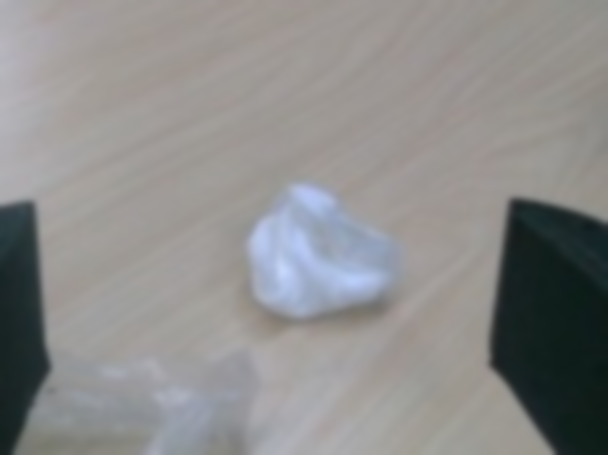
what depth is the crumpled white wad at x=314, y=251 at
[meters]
approx. 0.294 meters
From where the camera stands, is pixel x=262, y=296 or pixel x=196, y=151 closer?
pixel x=262, y=296
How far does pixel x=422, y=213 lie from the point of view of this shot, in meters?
approx. 0.357 meters
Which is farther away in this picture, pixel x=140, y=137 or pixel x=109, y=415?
pixel x=140, y=137
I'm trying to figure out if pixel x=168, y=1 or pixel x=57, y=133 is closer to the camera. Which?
pixel x=57, y=133
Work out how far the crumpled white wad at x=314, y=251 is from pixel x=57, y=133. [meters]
approx. 0.144 meters
